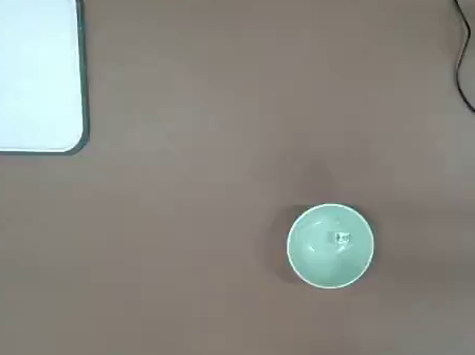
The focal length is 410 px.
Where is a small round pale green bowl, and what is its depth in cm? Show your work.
Location: (331, 242)
Edge pixels: (287, 246), (373, 246)
Size in pixels = 373 − 287 = 86 px
True size ≈ 12.4 cm
Distance = focal length × true size / size in pixels = 410 × 12.4 / 86 = 59.1 cm
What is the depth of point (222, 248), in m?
0.63
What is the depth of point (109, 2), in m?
0.57
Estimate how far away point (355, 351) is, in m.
0.65
